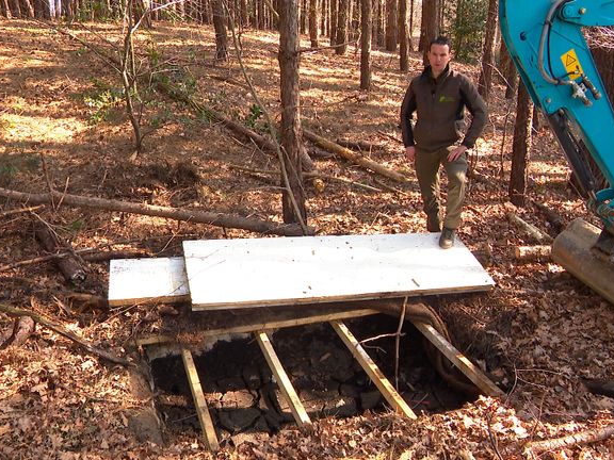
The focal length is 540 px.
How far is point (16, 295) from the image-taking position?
496cm

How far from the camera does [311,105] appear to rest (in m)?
10.7

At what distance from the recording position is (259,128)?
866cm

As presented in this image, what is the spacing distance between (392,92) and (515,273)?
7.80 meters

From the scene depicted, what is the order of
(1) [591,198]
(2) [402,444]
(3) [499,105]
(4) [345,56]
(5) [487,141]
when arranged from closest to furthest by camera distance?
(2) [402,444]
(1) [591,198]
(5) [487,141]
(3) [499,105]
(4) [345,56]

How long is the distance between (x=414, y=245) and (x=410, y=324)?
82 centimetres

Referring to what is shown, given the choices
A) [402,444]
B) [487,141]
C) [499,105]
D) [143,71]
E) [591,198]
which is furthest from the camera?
[499,105]

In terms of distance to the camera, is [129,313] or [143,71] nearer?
[129,313]

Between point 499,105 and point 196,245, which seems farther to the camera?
point 499,105

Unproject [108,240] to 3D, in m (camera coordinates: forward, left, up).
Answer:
(6.04, 2.23, -0.11)

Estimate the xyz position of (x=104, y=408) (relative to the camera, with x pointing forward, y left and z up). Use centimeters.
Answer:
(393, 148, -130)

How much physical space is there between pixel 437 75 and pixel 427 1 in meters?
10.2

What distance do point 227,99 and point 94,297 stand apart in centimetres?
604

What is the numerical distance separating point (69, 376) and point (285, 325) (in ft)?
6.09

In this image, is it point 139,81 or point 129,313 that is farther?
point 139,81

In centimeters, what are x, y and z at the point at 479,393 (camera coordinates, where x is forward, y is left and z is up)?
(454, -143, -136)

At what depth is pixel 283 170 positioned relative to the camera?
19.2 feet

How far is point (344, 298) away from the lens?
16.1 ft

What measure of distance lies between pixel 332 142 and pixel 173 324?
4897mm

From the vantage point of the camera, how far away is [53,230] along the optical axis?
5572 millimetres

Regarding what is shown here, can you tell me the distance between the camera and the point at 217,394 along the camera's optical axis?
5.01 meters

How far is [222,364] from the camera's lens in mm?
5209

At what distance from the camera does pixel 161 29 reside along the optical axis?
680 inches
